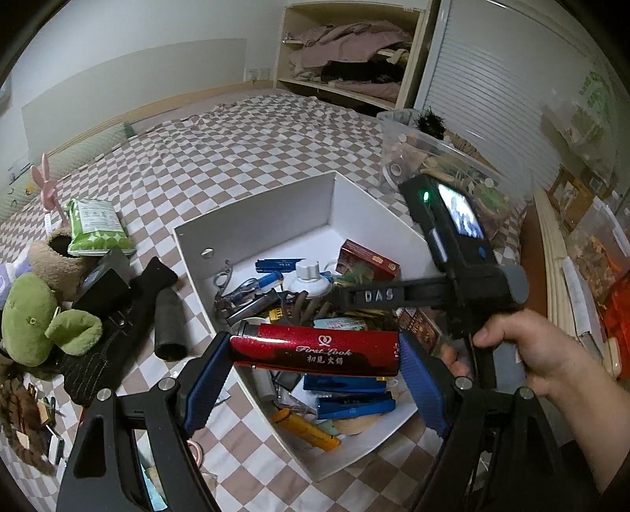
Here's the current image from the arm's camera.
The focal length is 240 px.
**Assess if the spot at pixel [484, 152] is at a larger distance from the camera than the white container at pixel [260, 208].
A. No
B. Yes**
B.

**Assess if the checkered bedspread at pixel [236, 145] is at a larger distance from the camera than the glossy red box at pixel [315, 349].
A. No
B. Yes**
B.

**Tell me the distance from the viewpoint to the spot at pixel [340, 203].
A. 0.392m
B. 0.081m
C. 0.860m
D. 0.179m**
A.

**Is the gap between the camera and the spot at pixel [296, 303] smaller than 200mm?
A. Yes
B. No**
B.

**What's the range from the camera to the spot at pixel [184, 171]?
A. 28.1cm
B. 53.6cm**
B.

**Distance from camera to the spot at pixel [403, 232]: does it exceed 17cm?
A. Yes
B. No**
A.

